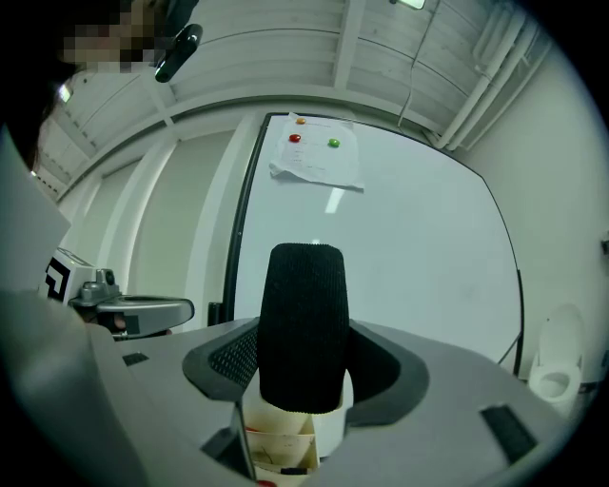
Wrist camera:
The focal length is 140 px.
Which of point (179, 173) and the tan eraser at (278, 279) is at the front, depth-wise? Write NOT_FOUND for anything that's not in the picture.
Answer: NOT_FOUND
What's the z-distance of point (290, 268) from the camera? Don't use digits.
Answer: four inches
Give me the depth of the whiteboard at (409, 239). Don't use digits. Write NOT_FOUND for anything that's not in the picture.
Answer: ten inches
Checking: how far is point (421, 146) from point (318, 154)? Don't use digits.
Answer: nineteen inches
